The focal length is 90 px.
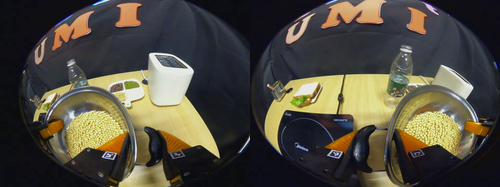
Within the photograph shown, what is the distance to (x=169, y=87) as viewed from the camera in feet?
0.640

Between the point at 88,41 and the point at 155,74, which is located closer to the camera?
the point at 155,74

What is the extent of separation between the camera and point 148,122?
21.9 centimetres

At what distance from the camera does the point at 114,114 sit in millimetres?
185

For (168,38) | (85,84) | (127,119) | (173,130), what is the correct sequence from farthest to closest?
(168,38), (85,84), (173,130), (127,119)

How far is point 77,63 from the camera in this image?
515 mm

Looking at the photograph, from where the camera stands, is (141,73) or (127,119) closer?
(127,119)

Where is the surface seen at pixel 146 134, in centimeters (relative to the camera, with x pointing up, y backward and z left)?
(-12.4, -19.2, -5.2)

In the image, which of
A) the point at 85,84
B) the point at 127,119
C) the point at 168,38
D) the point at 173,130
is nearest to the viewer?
the point at 127,119

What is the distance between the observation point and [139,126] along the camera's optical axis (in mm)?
214

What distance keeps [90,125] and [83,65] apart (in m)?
0.522

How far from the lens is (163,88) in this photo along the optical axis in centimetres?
20.4

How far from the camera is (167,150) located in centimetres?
6.2

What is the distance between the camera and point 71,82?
23.2 centimetres

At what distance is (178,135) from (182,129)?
2.4 cm

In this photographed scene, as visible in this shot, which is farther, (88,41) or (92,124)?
(88,41)

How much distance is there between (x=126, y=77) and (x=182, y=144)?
415 millimetres

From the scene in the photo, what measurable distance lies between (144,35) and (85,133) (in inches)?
23.87

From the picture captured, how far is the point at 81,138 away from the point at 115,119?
0.109 meters

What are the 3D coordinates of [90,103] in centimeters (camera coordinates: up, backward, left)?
(-3.0, -21.3, 9.6)

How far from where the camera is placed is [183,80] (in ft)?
0.568

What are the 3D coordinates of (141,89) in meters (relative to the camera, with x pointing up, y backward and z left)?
(0.016, -0.318, -0.064)

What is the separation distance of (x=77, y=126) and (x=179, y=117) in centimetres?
30.0
